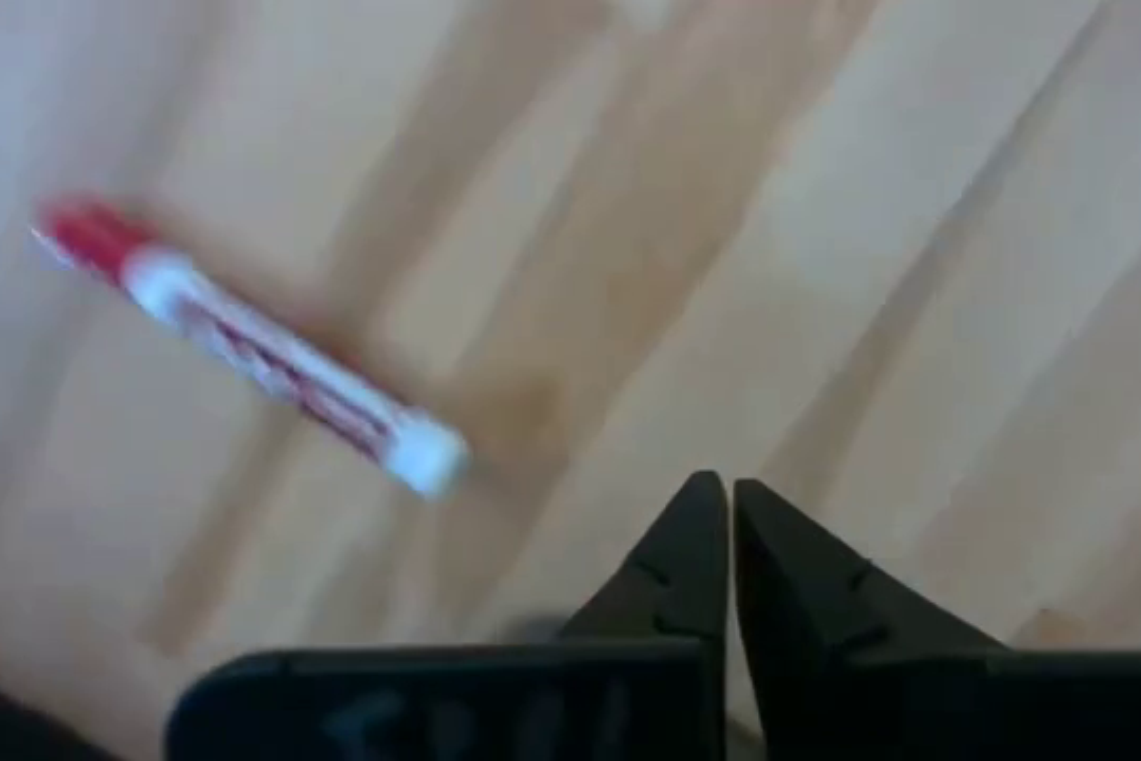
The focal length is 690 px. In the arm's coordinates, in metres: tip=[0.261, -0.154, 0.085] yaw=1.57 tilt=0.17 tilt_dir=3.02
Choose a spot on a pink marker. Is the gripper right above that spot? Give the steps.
Pink marker: at (89, 235)
Spot straight below the gripper: (705, 409)
Gap right in the picture: about -0.155 m
Gap up in the picture: about 0.046 m
Picture right, in the arm's axes = (cos(yaw), sin(yaw)) = (cos(1.57), sin(1.57)) = (0.001, 1.000)
Picture up, in the arm's axes = (-sin(yaw), cos(yaw)) = (-1.000, 0.001)
Move = gap right * picture right + gap up * picture up = -0.155 * (0.001, 1.000) + 0.046 * (-1.000, 0.001) = (-0.046, -0.155) m
Goal = tip + move = (0.261, -0.154) + (-0.046, -0.155) = (0.215, -0.309) m
Length of the move = sqrt((-0.046)^2 + (-0.155)^2) = 0.162 m
Lined up (within 0.02 m)? 0.162 >= 0.02, so no
